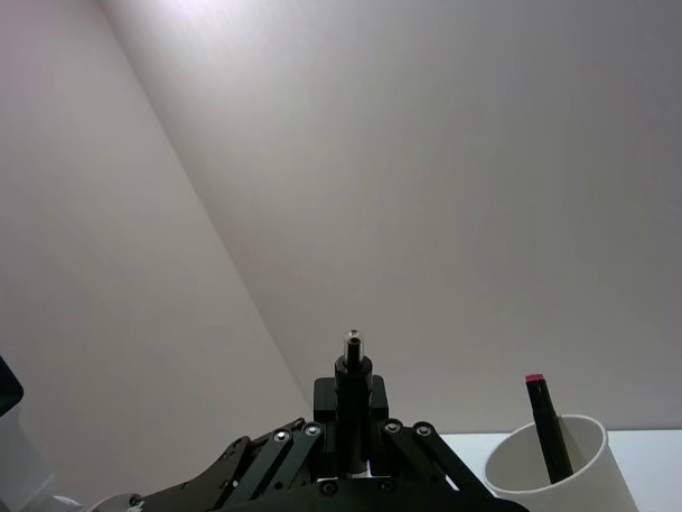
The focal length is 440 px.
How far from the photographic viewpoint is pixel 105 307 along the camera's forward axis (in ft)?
2.568

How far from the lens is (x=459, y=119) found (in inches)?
19.02

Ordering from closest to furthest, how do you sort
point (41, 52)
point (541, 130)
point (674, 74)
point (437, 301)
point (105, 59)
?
point (674, 74) < point (541, 130) < point (437, 301) < point (41, 52) < point (105, 59)

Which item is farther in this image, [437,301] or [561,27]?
[437,301]

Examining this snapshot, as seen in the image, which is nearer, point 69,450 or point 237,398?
point 69,450

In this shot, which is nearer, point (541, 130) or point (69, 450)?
point (541, 130)

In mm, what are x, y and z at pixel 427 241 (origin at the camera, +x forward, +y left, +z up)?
(574, -112, 19)

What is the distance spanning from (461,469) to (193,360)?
2.639 ft

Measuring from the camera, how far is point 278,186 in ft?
2.490

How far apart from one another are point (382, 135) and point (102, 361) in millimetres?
606

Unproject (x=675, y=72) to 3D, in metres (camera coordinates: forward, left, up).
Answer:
(0.341, -0.260, 0.143)

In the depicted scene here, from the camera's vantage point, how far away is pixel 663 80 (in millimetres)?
348

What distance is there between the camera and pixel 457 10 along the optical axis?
17.43 inches

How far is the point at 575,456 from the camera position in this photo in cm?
33.0

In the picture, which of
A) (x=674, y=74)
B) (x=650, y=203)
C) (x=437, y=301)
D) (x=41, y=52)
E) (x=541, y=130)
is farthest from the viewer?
(x=41, y=52)

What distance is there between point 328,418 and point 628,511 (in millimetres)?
251

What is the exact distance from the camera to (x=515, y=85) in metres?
0.429

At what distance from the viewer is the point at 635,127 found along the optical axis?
14.64 inches

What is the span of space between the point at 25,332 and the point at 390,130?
0.646 meters

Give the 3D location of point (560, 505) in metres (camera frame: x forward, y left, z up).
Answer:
(0.267, -0.134, -0.153)

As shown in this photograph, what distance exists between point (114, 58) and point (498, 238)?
883 millimetres

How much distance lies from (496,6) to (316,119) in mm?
291

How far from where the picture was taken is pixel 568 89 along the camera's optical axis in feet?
1.304
